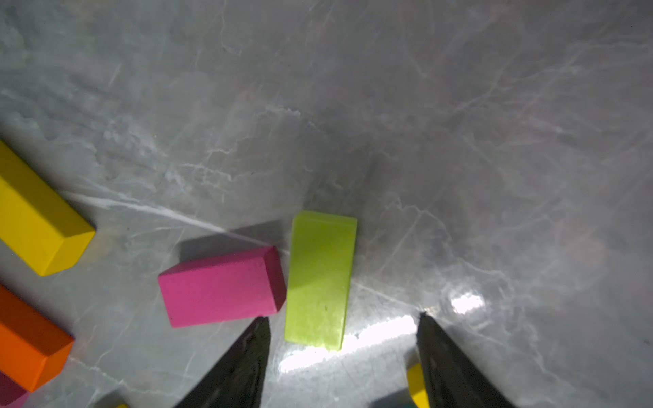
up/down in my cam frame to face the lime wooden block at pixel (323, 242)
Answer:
Up.
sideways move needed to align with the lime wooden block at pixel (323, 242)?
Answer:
0.5cm to the left.
